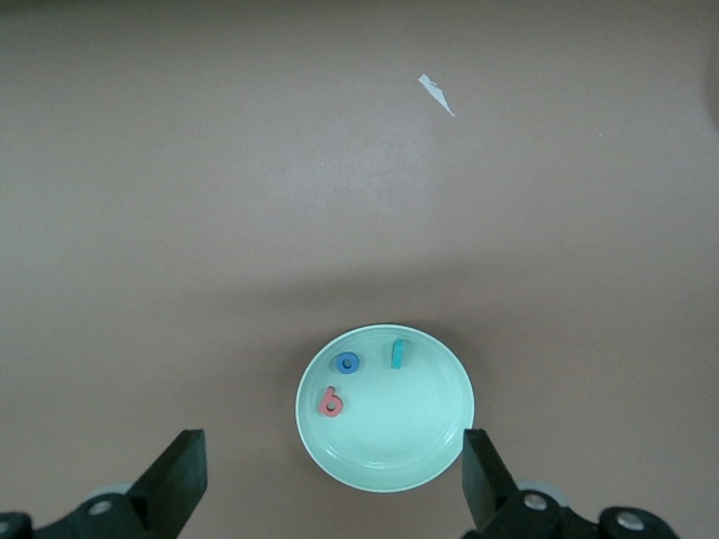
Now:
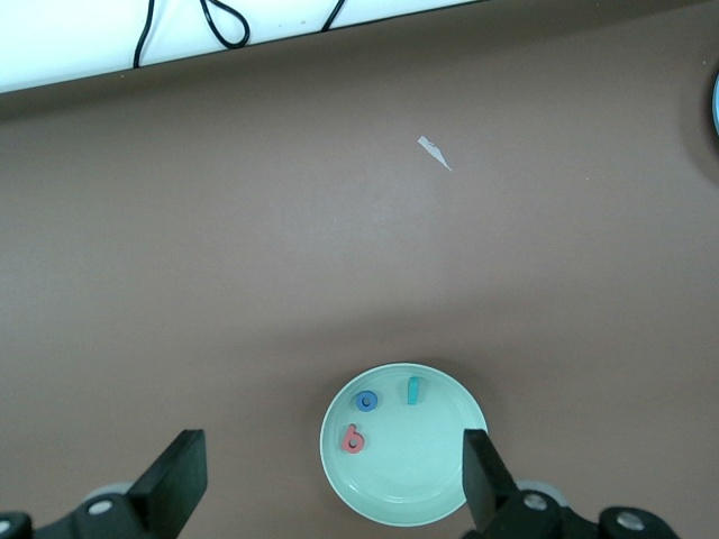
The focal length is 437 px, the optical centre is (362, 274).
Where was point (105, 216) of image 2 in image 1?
[57, 145]
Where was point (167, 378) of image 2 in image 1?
[131, 332]
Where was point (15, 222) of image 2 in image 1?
out of view
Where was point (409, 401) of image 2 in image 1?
[393, 365]
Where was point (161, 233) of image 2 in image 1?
[123, 168]
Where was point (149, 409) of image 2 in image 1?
[110, 364]
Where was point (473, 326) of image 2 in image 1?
[465, 288]
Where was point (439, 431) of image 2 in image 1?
[423, 397]
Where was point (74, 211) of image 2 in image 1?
[20, 138]
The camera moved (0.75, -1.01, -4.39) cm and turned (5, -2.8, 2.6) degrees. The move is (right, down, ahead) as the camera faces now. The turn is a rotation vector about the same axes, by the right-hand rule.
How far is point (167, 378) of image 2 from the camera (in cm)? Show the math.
Same point in image 1: (131, 332)
Lens distortion: small
With the camera's turn undone = (131, 332) rotated by (-5, 2.8, -2.6) degrees = (158, 379)
Disparity in x = 158 - 167 = -9 px, too small to triangulate
Depth ≈ 53.9 cm
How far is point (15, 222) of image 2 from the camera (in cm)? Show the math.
Same point in image 1: out of view, so can't triangulate
Depth ≈ 53.6 cm
